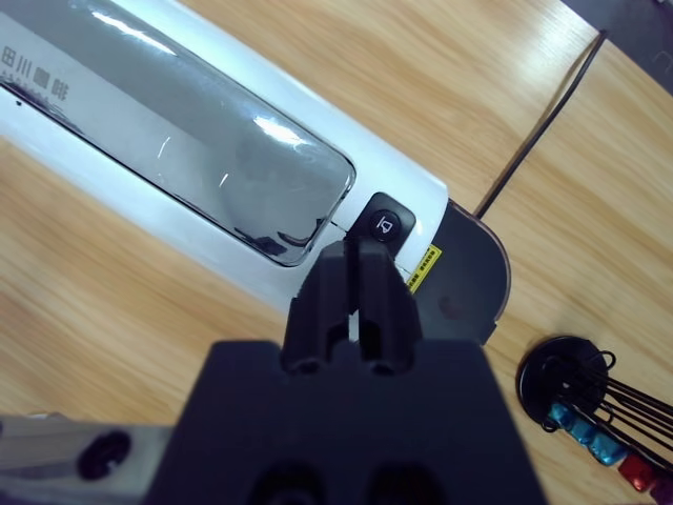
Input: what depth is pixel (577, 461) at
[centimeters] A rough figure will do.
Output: Approx. 38 cm.
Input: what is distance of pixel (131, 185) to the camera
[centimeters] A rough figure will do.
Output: Approx. 12 cm.
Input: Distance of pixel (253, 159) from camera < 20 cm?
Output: Yep.
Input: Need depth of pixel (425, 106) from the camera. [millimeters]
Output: Approx. 337 mm.
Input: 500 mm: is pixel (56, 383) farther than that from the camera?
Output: Nope.
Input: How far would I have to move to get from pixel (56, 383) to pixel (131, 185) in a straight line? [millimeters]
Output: Approx. 352 mm.
